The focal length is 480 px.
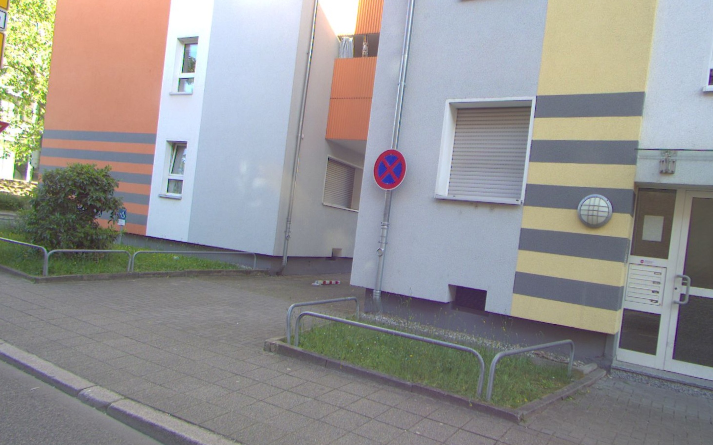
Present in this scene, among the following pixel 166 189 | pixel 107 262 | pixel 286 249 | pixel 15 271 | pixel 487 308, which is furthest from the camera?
pixel 166 189

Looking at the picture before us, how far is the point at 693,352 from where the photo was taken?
17.6 ft

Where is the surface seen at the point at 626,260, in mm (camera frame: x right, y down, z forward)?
(3181, 430, 5461)

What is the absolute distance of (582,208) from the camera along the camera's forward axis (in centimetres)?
571

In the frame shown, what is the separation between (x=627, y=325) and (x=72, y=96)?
56.0 ft

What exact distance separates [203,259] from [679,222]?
980 cm

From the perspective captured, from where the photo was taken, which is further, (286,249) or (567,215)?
(286,249)

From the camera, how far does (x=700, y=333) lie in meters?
5.30

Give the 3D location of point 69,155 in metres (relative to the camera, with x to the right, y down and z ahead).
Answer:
(-9.06, -2.04, 16.24)

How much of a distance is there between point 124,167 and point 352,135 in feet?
23.0

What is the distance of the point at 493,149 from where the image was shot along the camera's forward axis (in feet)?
22.2

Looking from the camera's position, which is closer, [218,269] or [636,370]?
[636,370]

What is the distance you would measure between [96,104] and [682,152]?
52.0ft

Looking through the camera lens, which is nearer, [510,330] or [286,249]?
[510,330]

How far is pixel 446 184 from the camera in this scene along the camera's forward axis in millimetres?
7057

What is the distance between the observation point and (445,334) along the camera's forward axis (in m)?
6.61

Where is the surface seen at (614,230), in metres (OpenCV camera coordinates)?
(3.08, 0.08, 5.54)

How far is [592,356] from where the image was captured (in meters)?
5.66

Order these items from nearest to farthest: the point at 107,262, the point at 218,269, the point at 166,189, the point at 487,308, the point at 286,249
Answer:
the point at 487,308, the point at 107,262, the point at 218,269, the point at 286,249, the point at 166,189

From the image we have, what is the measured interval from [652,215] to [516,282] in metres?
1.82

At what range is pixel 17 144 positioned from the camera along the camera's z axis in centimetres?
3518

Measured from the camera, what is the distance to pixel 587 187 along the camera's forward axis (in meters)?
5.76

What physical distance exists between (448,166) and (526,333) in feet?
8.36
